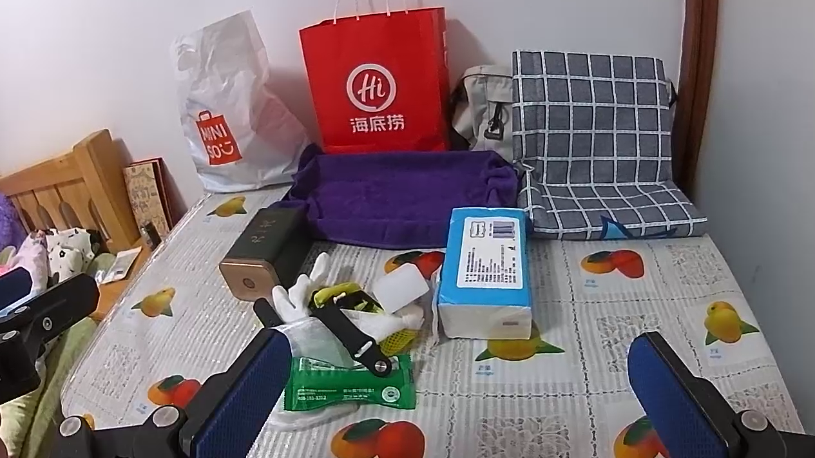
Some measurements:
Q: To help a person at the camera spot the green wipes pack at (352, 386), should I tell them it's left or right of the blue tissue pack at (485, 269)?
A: left
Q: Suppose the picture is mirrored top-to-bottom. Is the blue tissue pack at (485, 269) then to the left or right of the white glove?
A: right
